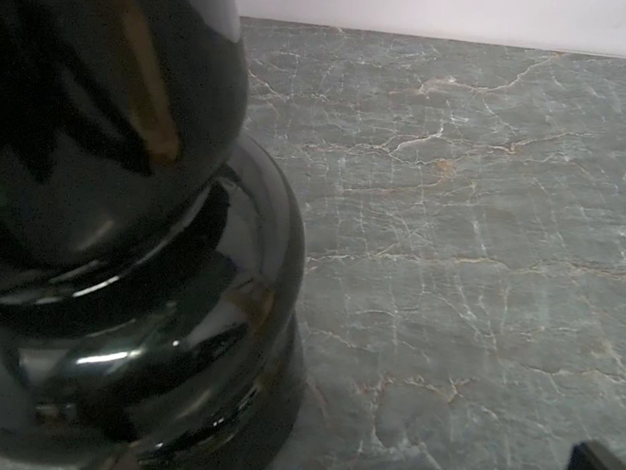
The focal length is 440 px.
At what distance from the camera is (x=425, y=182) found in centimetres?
27.1

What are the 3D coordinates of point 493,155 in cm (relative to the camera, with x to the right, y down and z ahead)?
(11.9, -4.9, 28.2)

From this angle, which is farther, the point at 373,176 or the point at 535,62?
the point at 535,62

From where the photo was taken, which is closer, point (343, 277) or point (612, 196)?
point (343, 277)

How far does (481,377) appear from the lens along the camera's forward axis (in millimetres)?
195

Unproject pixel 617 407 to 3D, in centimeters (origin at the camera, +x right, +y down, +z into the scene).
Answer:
(13.0, 6.8, 18.2)

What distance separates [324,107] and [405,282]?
0.152 metres

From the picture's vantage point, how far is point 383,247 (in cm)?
24.3

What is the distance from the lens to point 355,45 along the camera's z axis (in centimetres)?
37.7

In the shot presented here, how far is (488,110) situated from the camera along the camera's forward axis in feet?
1.020

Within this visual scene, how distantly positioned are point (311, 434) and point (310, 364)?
1.13 inches

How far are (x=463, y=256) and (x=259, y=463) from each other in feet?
0.453

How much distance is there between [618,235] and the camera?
0.773 ft

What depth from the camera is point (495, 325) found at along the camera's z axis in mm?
209

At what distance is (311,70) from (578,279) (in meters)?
0.243

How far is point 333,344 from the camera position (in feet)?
0.690

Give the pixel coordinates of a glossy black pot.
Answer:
(14,102)
